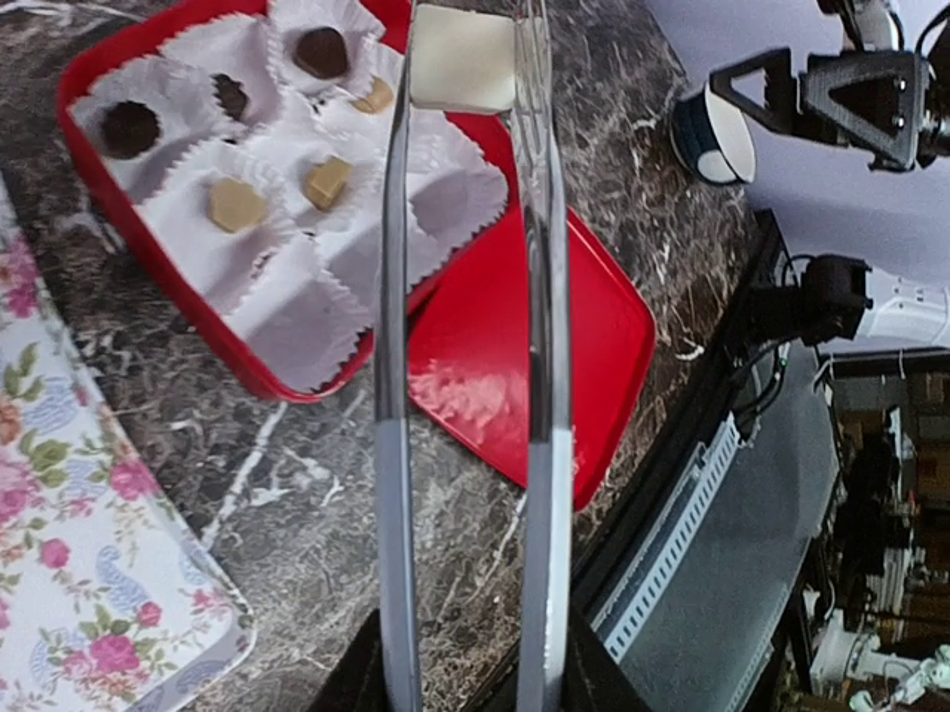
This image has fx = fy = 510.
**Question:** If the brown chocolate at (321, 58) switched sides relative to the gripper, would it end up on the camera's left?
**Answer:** no

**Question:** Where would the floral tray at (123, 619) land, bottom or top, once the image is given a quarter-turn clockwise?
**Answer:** top

